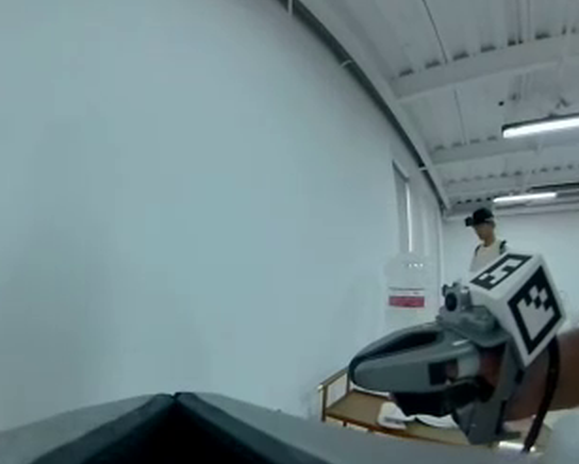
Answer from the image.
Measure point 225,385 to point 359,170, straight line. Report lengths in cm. 154.0 centimeters
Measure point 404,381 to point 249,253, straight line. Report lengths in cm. 75.9 centimeters
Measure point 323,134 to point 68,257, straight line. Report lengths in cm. 136.7 centimeters
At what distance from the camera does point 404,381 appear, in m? 0.223 meters
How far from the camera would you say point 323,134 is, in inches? 60.7 inches
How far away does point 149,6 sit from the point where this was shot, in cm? 72.7 centimeters
